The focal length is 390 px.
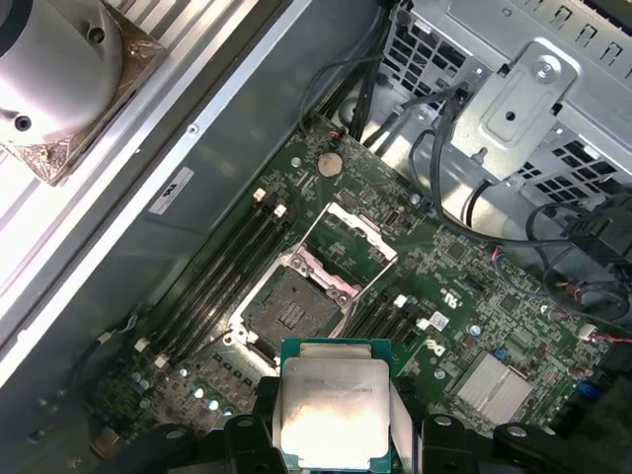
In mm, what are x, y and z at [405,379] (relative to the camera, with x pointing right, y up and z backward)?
(35, -53, -151)

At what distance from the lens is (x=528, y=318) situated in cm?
31.0

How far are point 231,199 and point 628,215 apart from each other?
0.268 meters

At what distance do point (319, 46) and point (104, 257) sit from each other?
0.581 ft

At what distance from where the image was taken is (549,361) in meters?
0.308

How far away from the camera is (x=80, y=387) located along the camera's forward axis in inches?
11.16

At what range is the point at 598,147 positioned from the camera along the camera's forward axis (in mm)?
238

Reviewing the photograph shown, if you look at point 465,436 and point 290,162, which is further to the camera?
point 290,162

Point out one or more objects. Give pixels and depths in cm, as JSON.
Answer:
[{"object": "board", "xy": [464, 285], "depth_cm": 31.2}, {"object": "cpu", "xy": [332, 410], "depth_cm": 15.3}]

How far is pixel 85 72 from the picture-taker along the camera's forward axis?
30.4cm

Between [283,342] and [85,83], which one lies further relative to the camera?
[85,83]

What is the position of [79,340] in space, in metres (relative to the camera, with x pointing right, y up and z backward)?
(-0.146, -0.062, -0.242)

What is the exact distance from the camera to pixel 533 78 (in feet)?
0.778

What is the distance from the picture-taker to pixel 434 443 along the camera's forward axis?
0.325ft

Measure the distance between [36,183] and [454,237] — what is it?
14.49 inches

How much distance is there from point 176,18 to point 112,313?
268 mm

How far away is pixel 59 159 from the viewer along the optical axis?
338mm

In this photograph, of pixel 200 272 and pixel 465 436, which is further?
pixel 200 272
